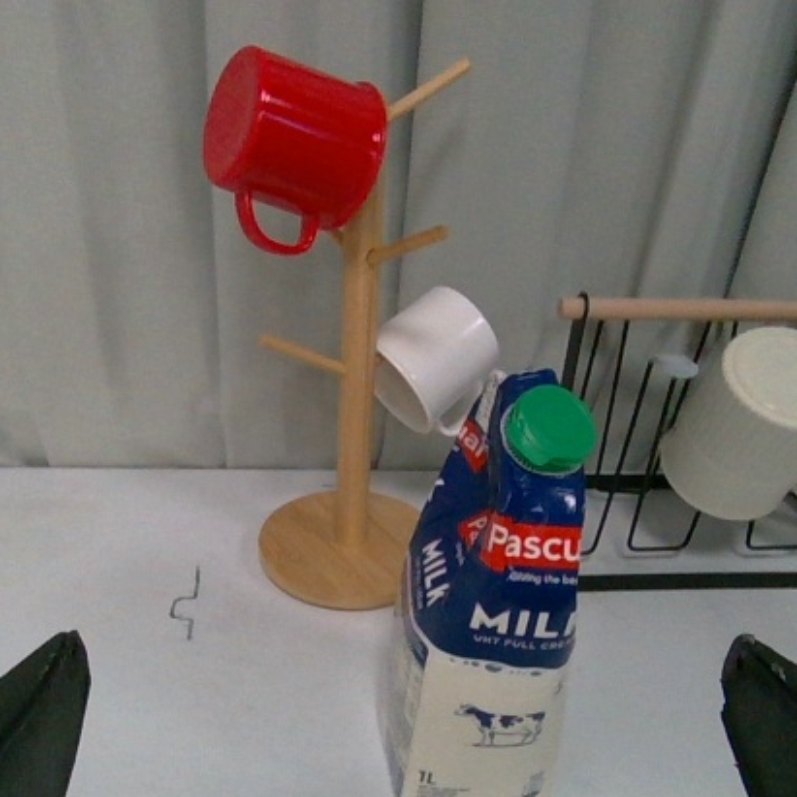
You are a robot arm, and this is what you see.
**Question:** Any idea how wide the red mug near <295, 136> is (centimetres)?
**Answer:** Just about 8.9 cm.

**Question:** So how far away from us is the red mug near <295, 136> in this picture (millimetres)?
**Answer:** Looks like 354 mm.

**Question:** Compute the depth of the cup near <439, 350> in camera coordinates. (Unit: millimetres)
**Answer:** Depth: 464 mm.

